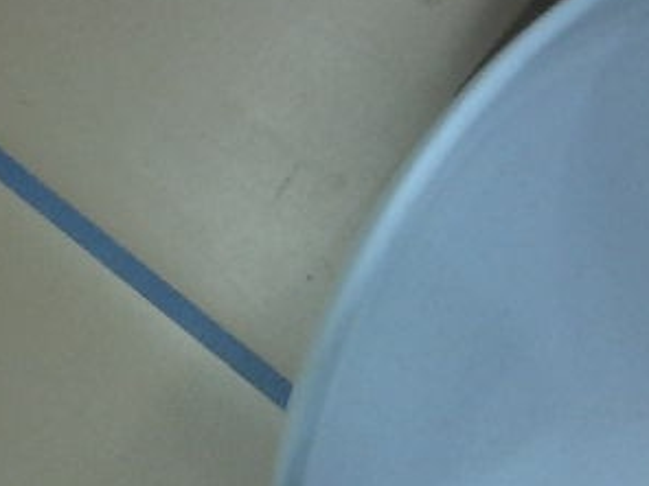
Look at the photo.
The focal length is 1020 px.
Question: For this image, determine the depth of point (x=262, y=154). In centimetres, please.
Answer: 30.4 cm

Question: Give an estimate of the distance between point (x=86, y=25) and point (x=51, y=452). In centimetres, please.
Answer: 15.1 cm

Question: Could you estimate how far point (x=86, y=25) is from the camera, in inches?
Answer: 11.8 in

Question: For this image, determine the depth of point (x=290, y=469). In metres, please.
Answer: 0.169 m

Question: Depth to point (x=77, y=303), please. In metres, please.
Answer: 0.330 m

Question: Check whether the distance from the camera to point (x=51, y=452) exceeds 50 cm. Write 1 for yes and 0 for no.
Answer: 0

